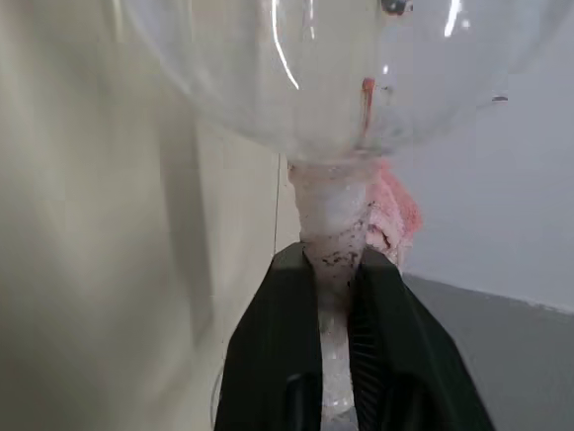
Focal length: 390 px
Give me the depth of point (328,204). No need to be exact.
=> The camera sees point (328,204) at a depth of 3 in.
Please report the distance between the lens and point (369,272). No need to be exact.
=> The depth of point (369,272) is 3 in.
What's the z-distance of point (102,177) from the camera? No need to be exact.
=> Along the camera's viewing axis, point (102,177) is 3 in out.
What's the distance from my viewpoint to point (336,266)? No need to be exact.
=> Looking through the camera, point (336,266) is about 3 in away.
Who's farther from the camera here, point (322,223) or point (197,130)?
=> In terms of distance to the camera, between point (322,223) and point (197,130) the larger belongs to point (197,130).
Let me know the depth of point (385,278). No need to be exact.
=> From the lens, point (385,278) is about 3 in away.
